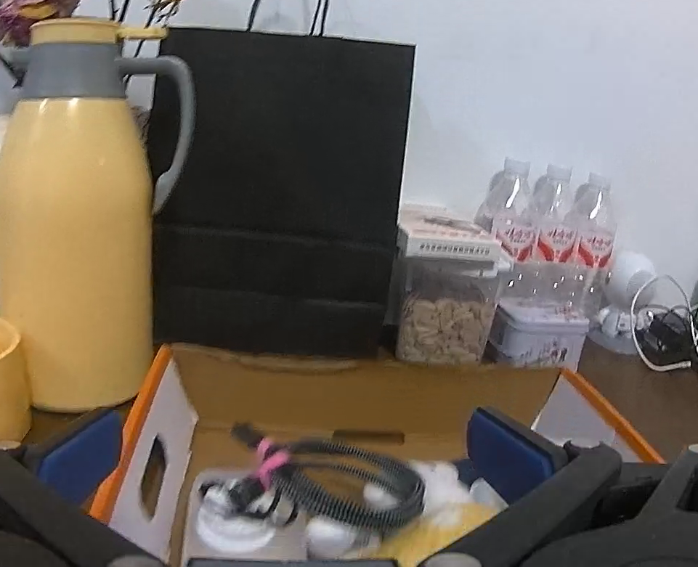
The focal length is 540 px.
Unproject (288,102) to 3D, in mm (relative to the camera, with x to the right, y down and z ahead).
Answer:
(-56, -175, 500)

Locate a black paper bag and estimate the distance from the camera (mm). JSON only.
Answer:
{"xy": [285, 185], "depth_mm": 522}

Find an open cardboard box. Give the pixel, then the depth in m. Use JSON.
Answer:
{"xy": [358, 389], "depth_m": 0.413}

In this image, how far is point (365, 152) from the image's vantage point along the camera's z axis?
1.689 feet

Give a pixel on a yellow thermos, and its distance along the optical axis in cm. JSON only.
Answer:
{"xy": [75, 244], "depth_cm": 36.5}

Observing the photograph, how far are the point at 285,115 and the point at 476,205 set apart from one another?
0.283m

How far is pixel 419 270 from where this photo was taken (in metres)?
0.546

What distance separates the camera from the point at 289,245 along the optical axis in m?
0.536

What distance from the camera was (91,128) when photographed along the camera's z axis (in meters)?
0.360

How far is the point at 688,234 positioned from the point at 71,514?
0.877 m

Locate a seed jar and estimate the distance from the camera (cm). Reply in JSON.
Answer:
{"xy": [444, 313], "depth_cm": 56.0}

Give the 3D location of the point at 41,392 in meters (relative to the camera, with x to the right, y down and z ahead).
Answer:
(-0.246, 0.089, 0.380)

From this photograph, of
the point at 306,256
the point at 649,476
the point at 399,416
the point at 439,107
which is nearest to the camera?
the point at 649,476

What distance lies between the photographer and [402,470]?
0.994 feet

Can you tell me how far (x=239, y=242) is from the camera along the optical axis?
0.531 meters

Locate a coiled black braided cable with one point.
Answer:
[342,476]

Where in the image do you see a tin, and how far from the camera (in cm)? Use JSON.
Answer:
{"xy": [539, 335], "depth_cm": 57.6}

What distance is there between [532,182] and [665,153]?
9.22 inches

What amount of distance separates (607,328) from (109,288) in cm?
63.0

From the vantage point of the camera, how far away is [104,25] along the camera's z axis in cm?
34.8

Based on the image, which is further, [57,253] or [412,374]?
[412,374]

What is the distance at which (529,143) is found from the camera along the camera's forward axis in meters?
0.652

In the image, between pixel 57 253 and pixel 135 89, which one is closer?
pixel 57 253
